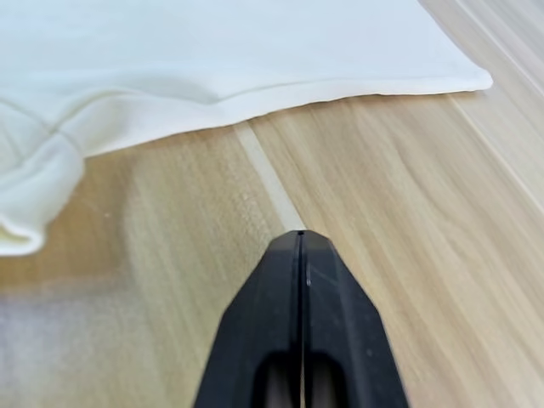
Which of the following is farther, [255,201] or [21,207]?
[255,201]

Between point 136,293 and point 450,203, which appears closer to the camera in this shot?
point 136,293

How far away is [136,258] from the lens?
8.9cm

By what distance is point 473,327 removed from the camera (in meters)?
0.125

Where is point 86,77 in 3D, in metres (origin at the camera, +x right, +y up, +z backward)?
(-0.070, 0.051, -0.093)

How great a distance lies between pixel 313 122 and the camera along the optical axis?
0.466ft

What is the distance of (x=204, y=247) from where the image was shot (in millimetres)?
98

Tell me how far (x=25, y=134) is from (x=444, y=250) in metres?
0.181

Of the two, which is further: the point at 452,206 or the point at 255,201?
the point at 452,206

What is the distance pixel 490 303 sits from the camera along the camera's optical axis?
0.439ft

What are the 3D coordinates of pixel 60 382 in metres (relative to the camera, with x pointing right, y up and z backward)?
(-0.061, -0.045, -0.071)

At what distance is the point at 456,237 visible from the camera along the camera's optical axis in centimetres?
14.5

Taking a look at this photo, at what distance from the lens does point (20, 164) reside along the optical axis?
0.073 m

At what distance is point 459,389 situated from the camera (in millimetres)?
110

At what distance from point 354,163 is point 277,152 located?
0.045 meters

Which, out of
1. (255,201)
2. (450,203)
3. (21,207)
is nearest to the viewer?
(21,207)

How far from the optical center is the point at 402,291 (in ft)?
0.396

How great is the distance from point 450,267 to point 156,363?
14.0cm

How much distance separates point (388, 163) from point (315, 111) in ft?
0.171

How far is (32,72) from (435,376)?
194 millimetres

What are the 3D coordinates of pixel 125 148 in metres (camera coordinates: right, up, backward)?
(-0.060, 0.028, -0.101)

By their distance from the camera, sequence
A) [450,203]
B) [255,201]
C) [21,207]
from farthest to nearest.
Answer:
[450,203]
[255,201]
[21,207]

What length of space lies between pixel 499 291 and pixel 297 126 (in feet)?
0.462
